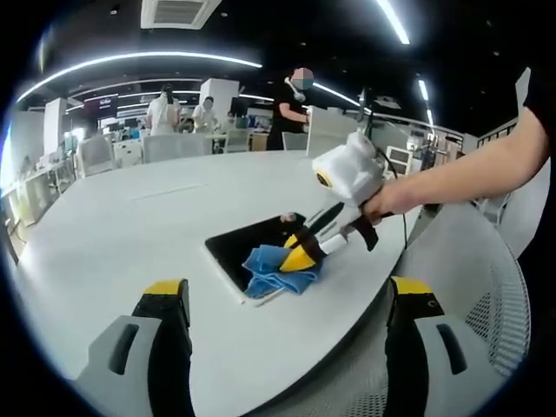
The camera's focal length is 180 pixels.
Operator: Under 50 cm from the camera, the spot at pixel (342, 215)?
1. No 2. Yes
Robot: 2
Operator: What distance is the spot at pixel (253, 79) from the camera at?
1. 732.3 cm 2. 472.8 cm
Robot: 2
Operator: What depth would a depth sensor at the camera report for the spot at pixel (190, 249)?
1. 28.6 cm 2. 52.5 cm
Robot: 1
Operator: Need depth of the spot at pixel (235, 61) from the camera.
1. 247.9 cm 2. 161.6 cm 3. 380.5 cm
Robot: 3
Operator: Next, the distance between the spot at pixel (235, 61) and the spot at pixel (206, 327).
1. 567.9 cm 2. 1124.5 cm
Robot: 1
Operator: does the spot at pixel (232, 272) sit further than 12 cm away from the lens
1. No 2. Yes
Robot: 2
Operator: Looking at this photo, is the spot at pixel (206, 327) or the spot at pixel (139, 112) farther from where the picture was taken?
1. the spot at pixel (206, 327) 2. the spot at pixel (139, 112)
Robot: 2
